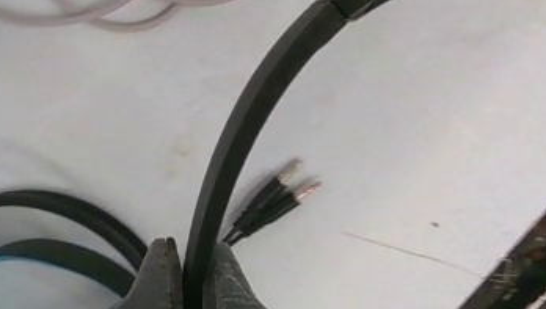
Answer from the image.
Camera-to-pixel (313, 258) range?
(A) 0.518 meters
(B) 0.358 meters
(C) 0.751 meters
(D) 1.088 meters
Answer: B
What's the depth to pixel (77, 192)?
(A) 0.089 meters
(B) 0.177 meters
(C) 0.352 meters
(D) 0.045 meters
Answer: C
Depth estimate for pixel (446, 300), please.
(A) 0.362 meters
(B) 0.172 meters
(C) 0.249 meters
(D) 0.118 meters
Answer: A
Okay, pixel (364, 2) versus pixel (149, 90): which one's closer to the camera?
(A) pixel (149, 90)
(B) pixel (364, 2)
Answer: B
